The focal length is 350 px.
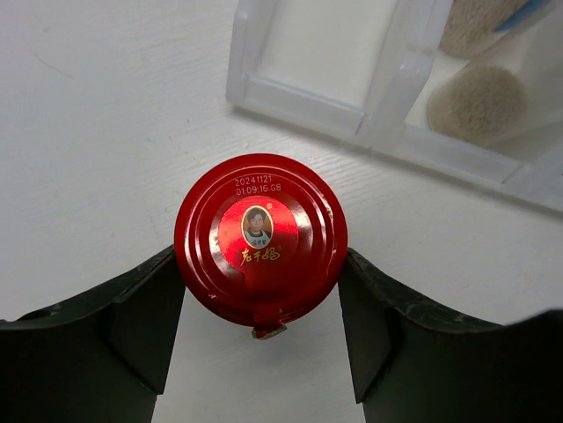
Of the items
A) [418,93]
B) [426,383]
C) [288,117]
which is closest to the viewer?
[426,383]

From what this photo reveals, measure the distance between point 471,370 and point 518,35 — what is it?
1.151 ft

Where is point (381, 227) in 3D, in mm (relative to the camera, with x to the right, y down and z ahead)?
(92, 11, 297)

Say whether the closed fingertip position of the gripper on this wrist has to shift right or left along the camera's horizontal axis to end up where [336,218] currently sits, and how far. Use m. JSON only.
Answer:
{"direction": "right", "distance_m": 0.029}

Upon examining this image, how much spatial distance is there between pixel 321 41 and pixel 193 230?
0.787ft

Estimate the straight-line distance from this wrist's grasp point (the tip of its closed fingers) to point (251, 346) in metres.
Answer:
0.175

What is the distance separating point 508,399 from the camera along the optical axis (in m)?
0.045

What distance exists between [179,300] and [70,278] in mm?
214

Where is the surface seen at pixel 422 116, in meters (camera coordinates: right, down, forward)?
(0.128, -0.085, 0.297)

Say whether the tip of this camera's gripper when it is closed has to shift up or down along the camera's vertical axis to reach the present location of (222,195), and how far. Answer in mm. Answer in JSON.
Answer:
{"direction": "up", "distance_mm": 24}

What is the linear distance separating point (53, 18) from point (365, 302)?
354 millimetres

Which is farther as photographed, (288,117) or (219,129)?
(219,129)

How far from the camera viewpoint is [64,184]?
0.971 ft

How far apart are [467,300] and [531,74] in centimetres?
19.6

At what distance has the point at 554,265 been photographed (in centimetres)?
29.8

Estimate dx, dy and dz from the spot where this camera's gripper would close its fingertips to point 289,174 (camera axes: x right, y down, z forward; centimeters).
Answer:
(1.1, -3.2, -1.7)

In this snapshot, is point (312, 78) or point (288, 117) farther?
point (312, 78)

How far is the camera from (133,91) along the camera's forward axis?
297 millimetres

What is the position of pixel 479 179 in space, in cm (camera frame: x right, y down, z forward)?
(15.9, -2.7, 26.5)

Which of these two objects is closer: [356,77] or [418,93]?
[418,93]

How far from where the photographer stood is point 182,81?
29.8 centimetres

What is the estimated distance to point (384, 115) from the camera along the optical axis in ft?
0.806

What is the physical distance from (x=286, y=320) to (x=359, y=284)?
36 millimetres

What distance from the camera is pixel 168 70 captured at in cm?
29.8

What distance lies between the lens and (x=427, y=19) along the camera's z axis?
0.722 ft

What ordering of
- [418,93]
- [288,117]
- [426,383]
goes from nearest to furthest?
[426,383]
[418,93]
[288,117]

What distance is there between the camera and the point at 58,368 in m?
0.060
